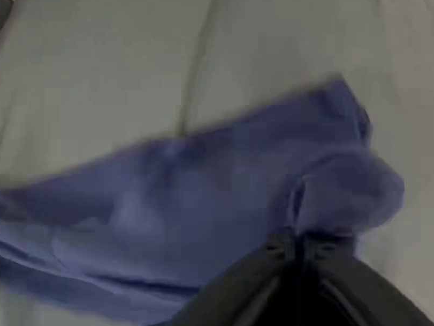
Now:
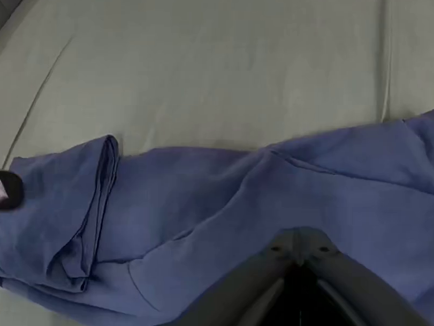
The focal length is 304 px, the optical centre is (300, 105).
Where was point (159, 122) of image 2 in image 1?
[68, 143]
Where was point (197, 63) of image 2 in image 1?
[89, 90]
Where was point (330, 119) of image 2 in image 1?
[158, 126]
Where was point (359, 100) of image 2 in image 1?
[179, 106]
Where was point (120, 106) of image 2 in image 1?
[49, 134]
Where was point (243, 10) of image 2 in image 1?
[121, 33]
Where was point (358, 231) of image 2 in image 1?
[159, 220]
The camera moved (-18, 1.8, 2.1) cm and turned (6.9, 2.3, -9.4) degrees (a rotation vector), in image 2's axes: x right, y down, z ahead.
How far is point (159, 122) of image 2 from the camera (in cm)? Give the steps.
Same point in image 1: (68, 143)
Lens distortion: too large to triangulate
Depth by eye ≈ 27.9 cm
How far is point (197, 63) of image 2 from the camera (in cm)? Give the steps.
Same point in image 1: (89, 90)
Lens distortion: too large to triangulate
Depth by eye ≈ 31.4 cm
